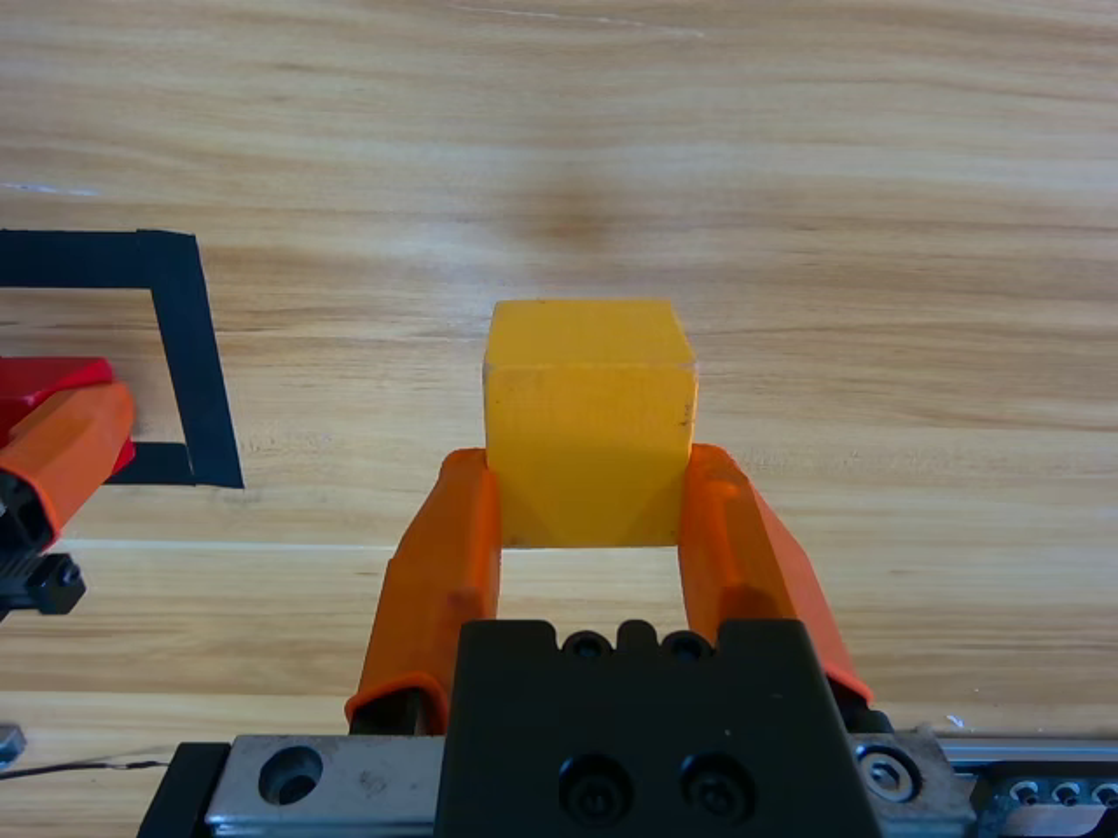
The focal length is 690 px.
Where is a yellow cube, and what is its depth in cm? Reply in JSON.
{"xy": [587, 376], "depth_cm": 12.6}
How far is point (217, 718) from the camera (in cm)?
34.0
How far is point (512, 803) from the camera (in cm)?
6.3
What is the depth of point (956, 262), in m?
0.240
